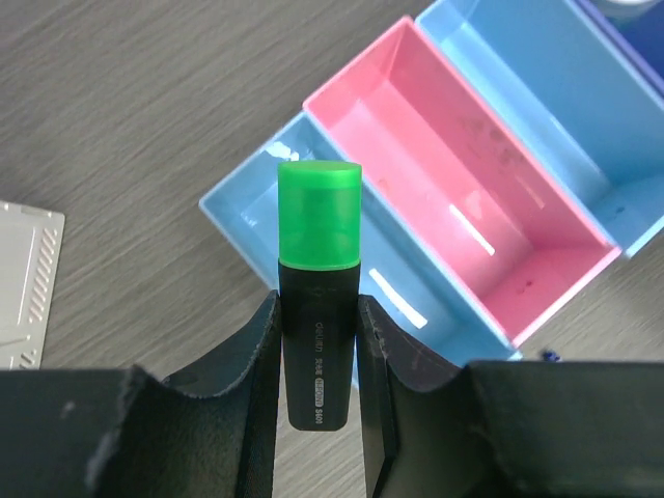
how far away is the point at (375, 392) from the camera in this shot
~8.9 centimeters.

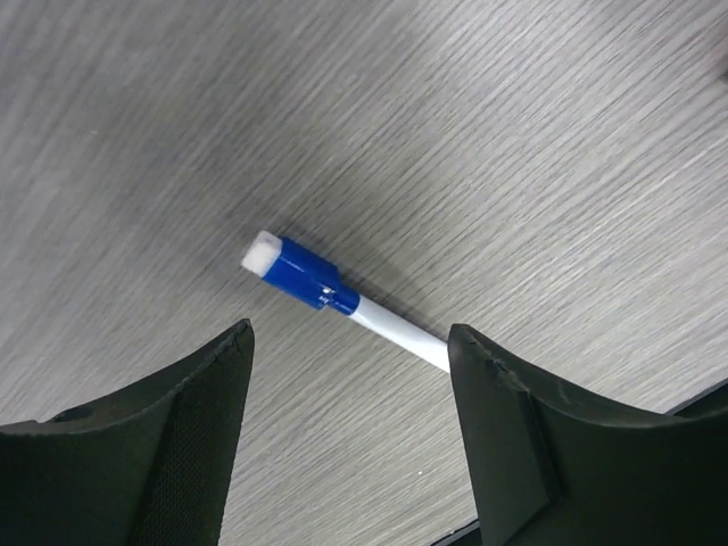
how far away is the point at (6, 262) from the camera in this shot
~14.4 centimeters.

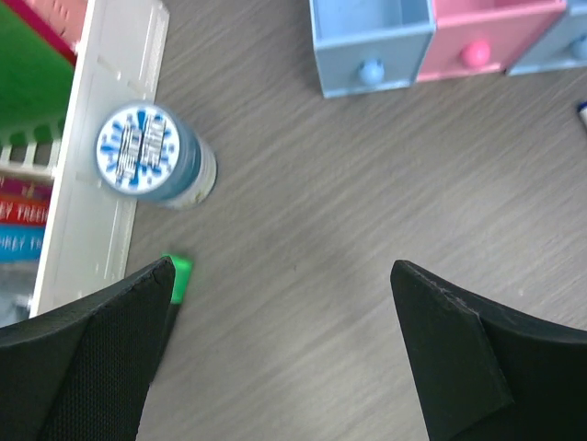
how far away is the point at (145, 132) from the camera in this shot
~23.7 centimeters.

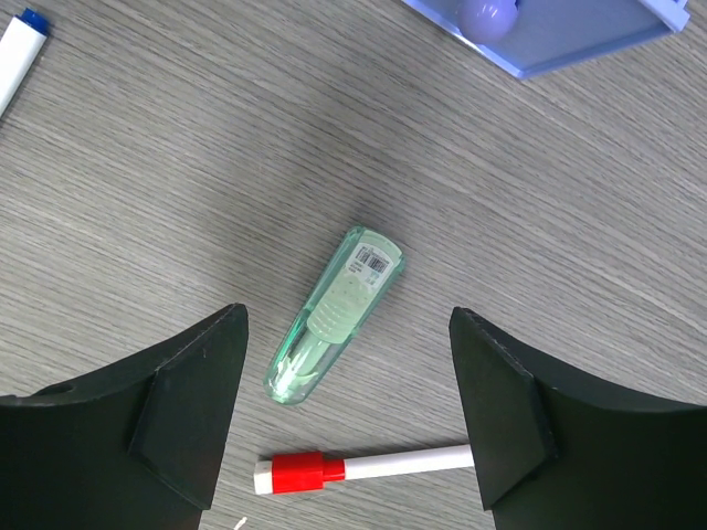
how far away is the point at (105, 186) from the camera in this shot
~16.9 centimeters.

